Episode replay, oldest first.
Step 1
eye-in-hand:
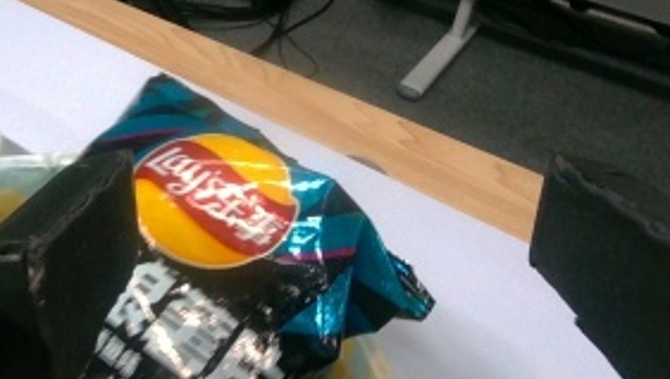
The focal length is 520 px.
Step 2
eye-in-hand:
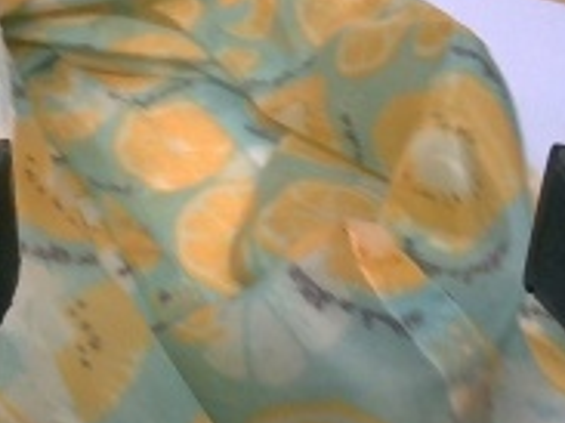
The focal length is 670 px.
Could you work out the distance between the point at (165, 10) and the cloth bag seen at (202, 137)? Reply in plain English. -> Somewhere around 6.3 centimetres.
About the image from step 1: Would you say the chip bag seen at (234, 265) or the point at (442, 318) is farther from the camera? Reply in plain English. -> The point at (442, 318) is further.
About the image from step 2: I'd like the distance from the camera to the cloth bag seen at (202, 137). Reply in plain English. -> Roughly 24.8 centimetres.
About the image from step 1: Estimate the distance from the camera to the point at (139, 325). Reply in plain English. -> Close to 15.7 centimetres.
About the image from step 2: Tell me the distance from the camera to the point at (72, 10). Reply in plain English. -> Roughly 26.5 centimetres from the viewpoint.
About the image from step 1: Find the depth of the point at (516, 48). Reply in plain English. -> 168.7 centimetres.
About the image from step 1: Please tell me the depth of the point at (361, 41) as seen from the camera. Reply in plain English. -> The point at (361, 41) sits about 161.0 centimetres away.
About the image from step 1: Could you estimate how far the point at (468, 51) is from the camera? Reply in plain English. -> 164.6 centimetres, roughly.
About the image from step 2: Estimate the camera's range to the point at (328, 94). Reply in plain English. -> It's about 23.8 centimetres away.
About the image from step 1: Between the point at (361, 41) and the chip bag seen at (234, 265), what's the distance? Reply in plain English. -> Roughly 152.1 centimetres.
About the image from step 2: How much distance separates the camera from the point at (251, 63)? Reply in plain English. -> It's roughly 26.0 centimetres from the lens.
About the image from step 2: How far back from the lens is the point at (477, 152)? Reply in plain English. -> 17.0 centimetres from the camera.
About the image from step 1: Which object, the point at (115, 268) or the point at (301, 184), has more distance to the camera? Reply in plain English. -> The point at (301, 184) is more distant.
